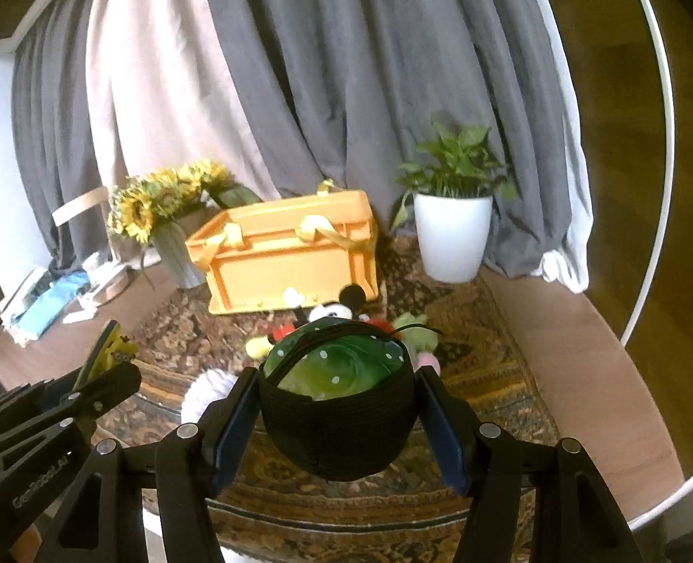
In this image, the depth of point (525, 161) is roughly 38.9cm.
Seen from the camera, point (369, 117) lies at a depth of 50.3cm.
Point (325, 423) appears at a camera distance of 8.0cm.
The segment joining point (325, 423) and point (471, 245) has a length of 45.0cm.
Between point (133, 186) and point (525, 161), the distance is 73.3cm.
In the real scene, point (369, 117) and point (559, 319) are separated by 48.2cm, point to point.
